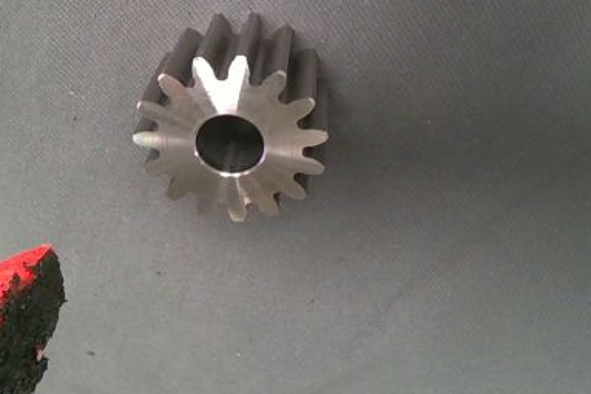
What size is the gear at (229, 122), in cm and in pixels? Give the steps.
True size ≈ 4.4 cm
Opposite edges: (229, 27), (229, 217)
Size in the image = 217 - 27 = 190 px
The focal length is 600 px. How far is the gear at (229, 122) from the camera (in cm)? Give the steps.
Depth = focal length · true size / size in the image = 600 · 4.4 / 190 = 13.9 cm
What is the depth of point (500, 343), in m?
0.191
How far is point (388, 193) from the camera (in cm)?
16.3
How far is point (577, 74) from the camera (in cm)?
14.4
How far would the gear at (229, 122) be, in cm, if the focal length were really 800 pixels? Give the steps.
Depth = focal length · true size / size in the image = 800 · 4.4 / 190 = 18.5 cm
